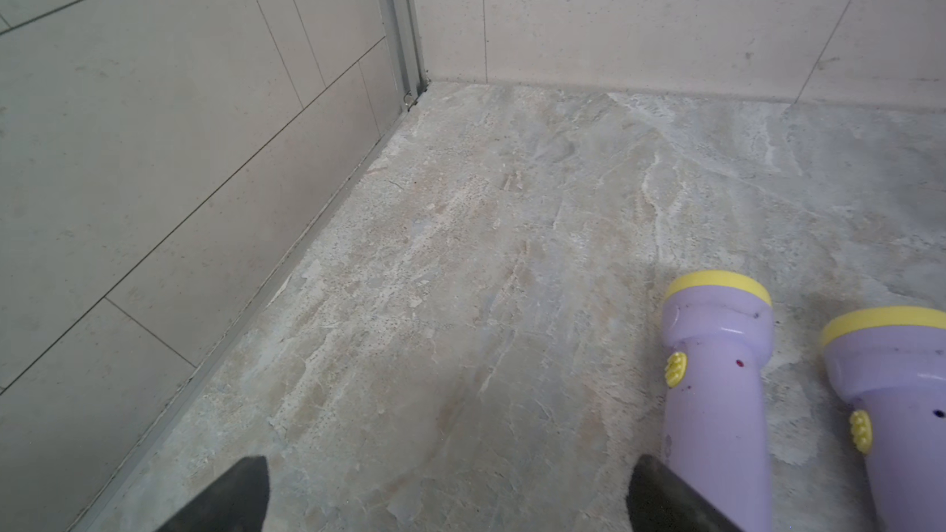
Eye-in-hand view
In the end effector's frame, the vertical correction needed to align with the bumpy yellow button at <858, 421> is 0.042 metres down.
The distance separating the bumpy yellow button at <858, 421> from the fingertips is 0.184 metres.
